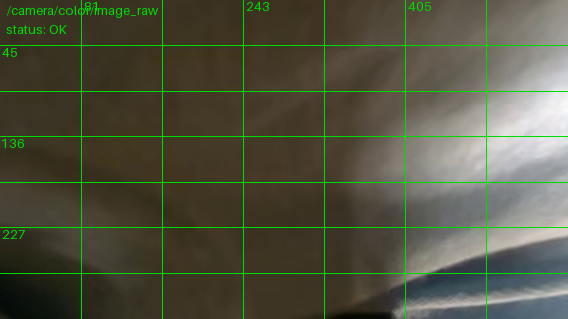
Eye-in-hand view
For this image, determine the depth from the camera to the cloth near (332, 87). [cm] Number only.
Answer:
7.1
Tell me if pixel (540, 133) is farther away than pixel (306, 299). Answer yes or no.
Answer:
no
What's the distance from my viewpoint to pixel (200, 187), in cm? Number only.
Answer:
8.2
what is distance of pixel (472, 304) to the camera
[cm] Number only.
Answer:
9.6
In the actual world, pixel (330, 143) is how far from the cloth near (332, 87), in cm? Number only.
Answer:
0.9
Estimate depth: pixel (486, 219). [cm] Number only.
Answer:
8.4
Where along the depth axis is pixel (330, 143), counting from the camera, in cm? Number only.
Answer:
7.6
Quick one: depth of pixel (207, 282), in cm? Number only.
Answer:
9.4
